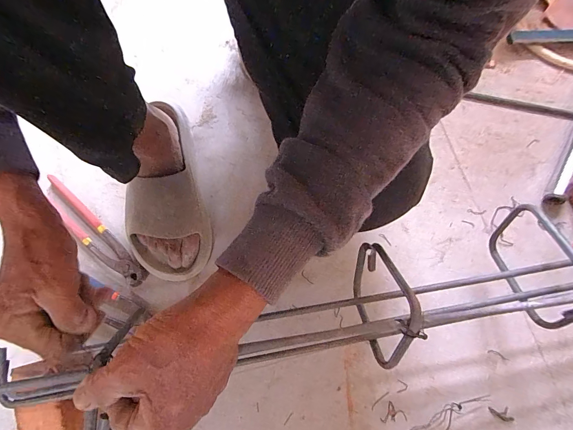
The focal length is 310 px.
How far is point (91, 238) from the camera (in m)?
0.454
